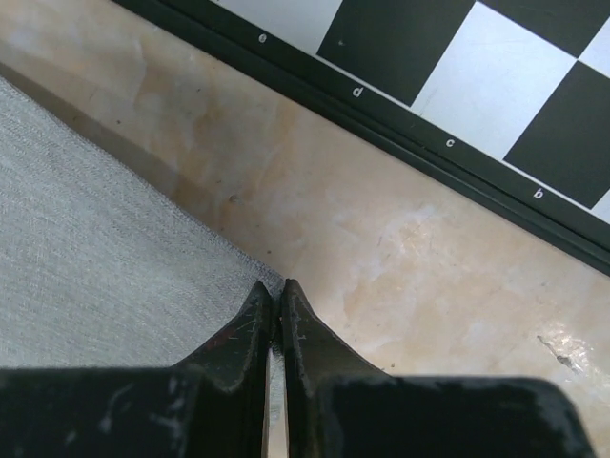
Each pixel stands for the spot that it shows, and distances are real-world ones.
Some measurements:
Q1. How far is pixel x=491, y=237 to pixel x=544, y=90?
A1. roughly 62 mm

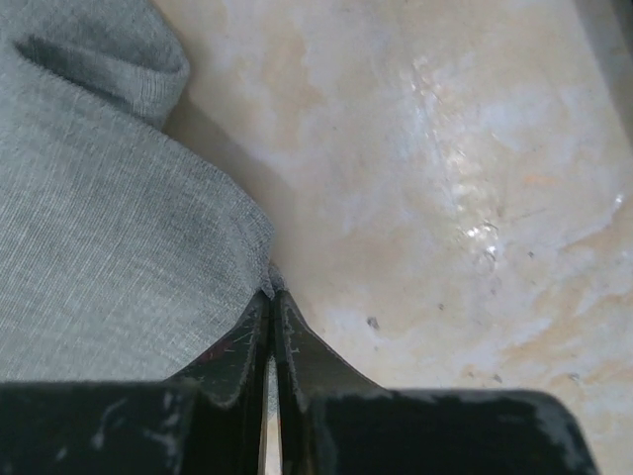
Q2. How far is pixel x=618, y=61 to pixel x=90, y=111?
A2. roughly 161 mm

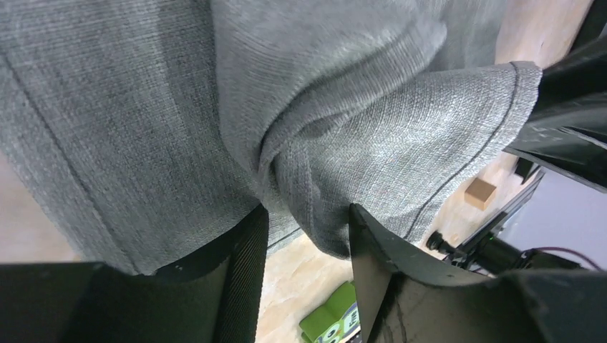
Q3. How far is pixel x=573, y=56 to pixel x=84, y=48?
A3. roughly 225 mm

